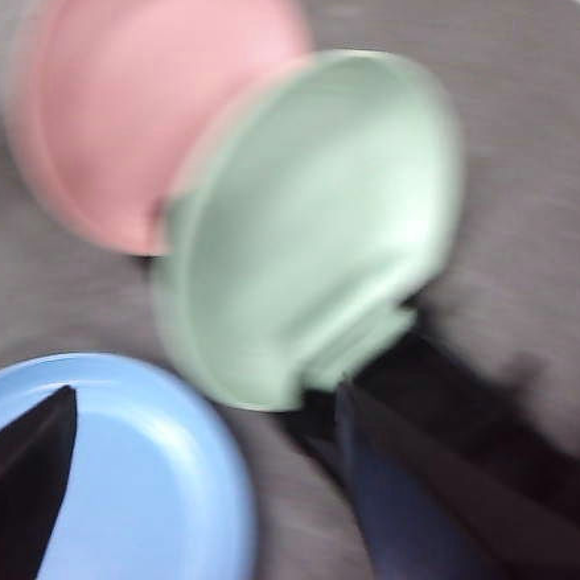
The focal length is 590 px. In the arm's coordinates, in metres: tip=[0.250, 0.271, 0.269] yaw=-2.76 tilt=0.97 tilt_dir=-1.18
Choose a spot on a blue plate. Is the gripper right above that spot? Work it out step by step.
Blue plate: at (159, 504)
Where the gripper would land: (211, 570)
Error right in the image ≈ -0.030 m
Error up in the image ≈ 0.033 m
Image right, in the arm's axes = (cos(yaw), sin(yaw)) = (cos(-2.76), sin(-2.76)) = (-0.928, -0.372)
Image up, in the arm's axes = (-sin(yaw), cos(yaw)) = (0.372, -0.928)
Move = error right × image right + error up × image up = -0.030 × (-0.928, -0.372) + 0.033 × (0.372, -0.928) = (0.040, -0.019) m
Target = tip + move = (0.250, 0.271) + (0.040, -0.019) = (0.290, 0.252) m
Length of the move = √(0.040² + (-0.019)²) = 0.044 m
Lined up (within 0.02 m)? 0.044 ≥ 0.02, so no
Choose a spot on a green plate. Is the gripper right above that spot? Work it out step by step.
Green plate: at (317, 217)
Where the gripper would land: (211, 570)
Error right in the image ≈ 0.063 m
Error up in the image ≈ 0.175 m
Image right, in the arm's axes = (cos(yaw), sin(yaw)) = (cos(-2.76), sin(-2.76)) = (-0.928, -0.372)
Image up, in the arm's axes = (-sin(yaw), cos(yaw)) = (0.372, -0.928)
Move = error right × image right + error up × image up = 0.063 × (-0.928, -0.372) + 0.175 × (0.372, -0.928) = (0.007, -0.186) m
Target = tip + move = (0.250, 0.271) + (0.007, -0.186) = (0.257, 0.085) m
Length of the move = √(0.007² + (-0.186)²) = 0.186 m
Lined up (within 0.02 m)? 0.186 ≥ 0.02, so no
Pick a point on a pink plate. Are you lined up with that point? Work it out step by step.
Pink plate: at (144, 37)
Where the gripper would land: (211, 570)
Error right in the image ≈ -0.043 m
Error up in the image ≈ 0.290 m
Image right, in the arm's axes = (cos(yaw), sin(yaw)) = (cos(-2.76), sin(-2.76)) = (-0.928, -0.372)
Image up, in the arm's axes = (-sin(yaw), cos(yaw)) = (0.372, -0.928)
Move = error right × image right + error up × image up = -0.043 × (-0.928, -0.372) + 0.290 × (0.372, -0.928) = (0.148, -0.253) m
Target = tip + move = (0.250, 0.271) + (0.148, -0.253) = (0.398, 0.018) m
Length of the move = √(0.148² + (-0.253)²) = 0.293 m
Lined up (within 0.02 m)? 0.293 ≥ 0.02, so no
